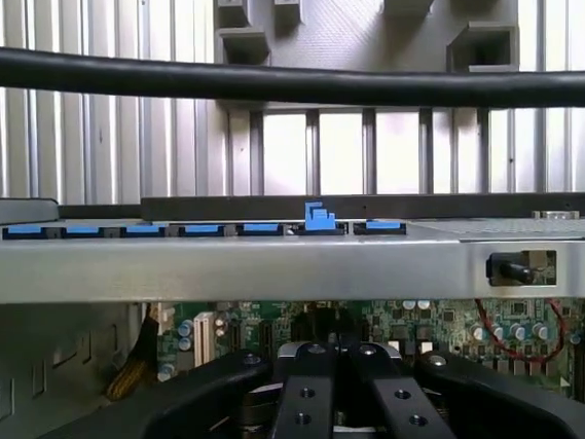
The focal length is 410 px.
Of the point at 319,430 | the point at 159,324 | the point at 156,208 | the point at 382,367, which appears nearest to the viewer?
the point at 319,430

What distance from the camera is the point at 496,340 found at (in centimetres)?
25.7

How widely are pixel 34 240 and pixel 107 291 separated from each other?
40mm

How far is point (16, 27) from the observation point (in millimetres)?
288

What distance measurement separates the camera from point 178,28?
11.16 inches

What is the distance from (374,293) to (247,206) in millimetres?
168

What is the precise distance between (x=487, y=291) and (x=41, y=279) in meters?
0.127

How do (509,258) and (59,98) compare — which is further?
(59,98)

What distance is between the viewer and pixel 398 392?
89mm

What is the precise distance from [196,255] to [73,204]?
21.8 centimetres

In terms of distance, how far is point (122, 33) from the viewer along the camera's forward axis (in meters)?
0.285

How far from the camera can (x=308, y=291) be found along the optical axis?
11.3 centimetres

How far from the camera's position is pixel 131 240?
12.5 centimetres

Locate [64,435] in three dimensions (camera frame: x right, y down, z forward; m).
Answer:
(-0.043, 0.041, 0.077)

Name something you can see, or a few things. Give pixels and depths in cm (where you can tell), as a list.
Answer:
- black cable (302, 82)
- motherboard (427, 329): 25.9 cm

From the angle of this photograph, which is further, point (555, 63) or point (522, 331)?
point (555, 63)

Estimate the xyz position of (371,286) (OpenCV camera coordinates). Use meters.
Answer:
(0.022, 0.019, 0.112)

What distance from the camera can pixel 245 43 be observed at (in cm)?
24.7
